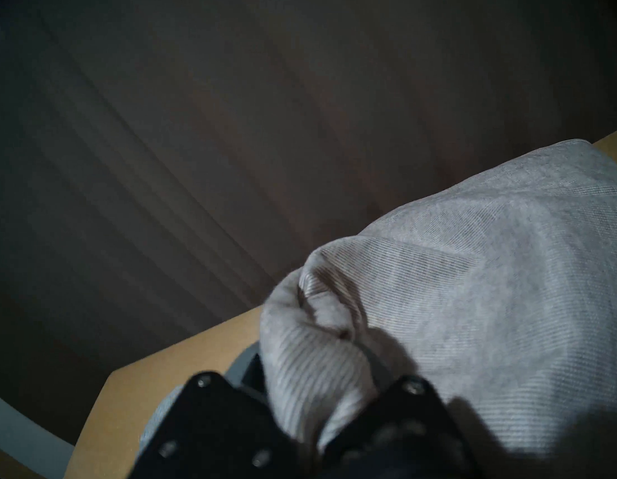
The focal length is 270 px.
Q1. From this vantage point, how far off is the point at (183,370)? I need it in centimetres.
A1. 33.3 centimetres

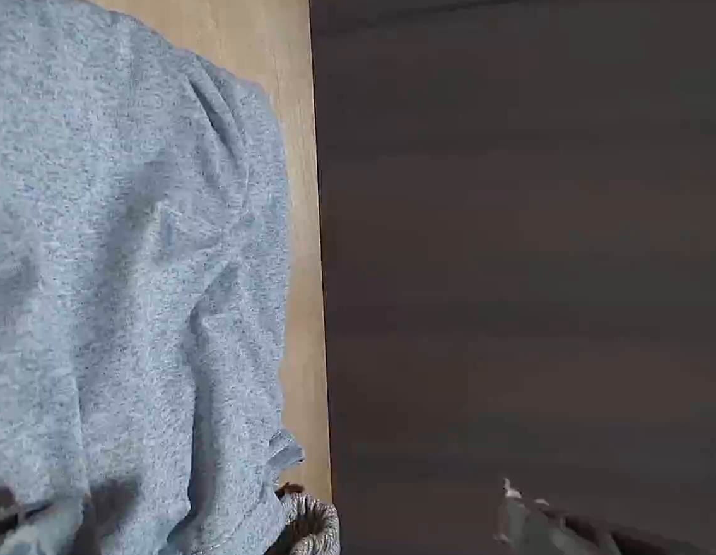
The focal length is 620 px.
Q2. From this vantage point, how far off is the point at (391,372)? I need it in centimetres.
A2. 94.4 centimetres

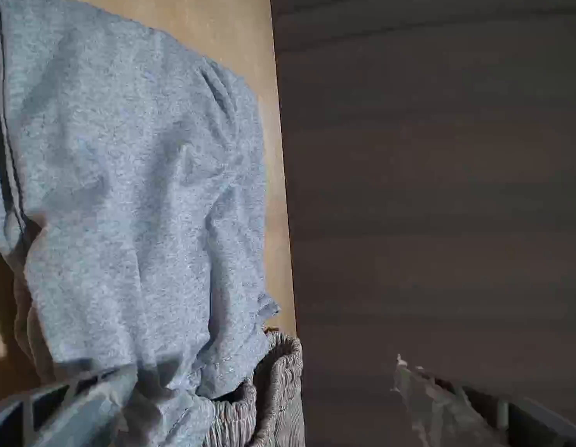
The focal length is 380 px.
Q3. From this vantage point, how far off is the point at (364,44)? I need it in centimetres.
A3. 85.9 centimetres

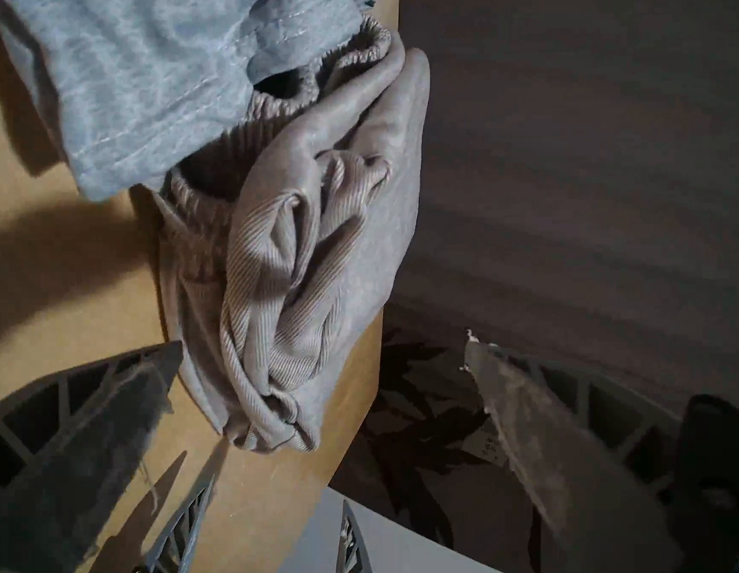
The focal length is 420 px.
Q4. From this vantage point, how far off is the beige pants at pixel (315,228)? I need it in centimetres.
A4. 13.7 centimetres

